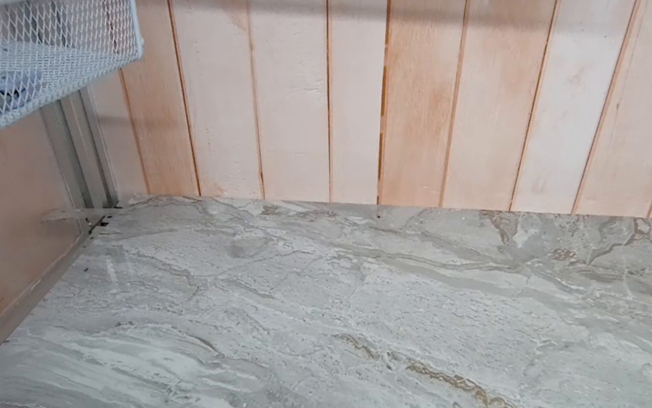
**Tell me the distance from the camera to the point at (22, 54).
Options: 286 mm | 529 mm**
286 mm

**Tell me the distance from the camera to the point at (320, 80).
Options: 231 mm | 862 mm | 446 mm**
446 mm

**Tell me the distance from the camera to the point at (146, 231).
Options: 651 mm | 416 mm**
416 mm

**Tell me the distance from the camera to the point at (270, 304).
Options: 599 mm | 1101 mm | 2024 mm | 326 mm**
326 mm

**Tell me the distance from the camera to the point at (121, 94).
Options: 270 mm | 154 mm | 87 mm | 474 mm**
474 mm

**Tell me the distance from the camera to the point at (52, 19).
Options: 525 mm | 968 mm | 284 mm**
284 mm

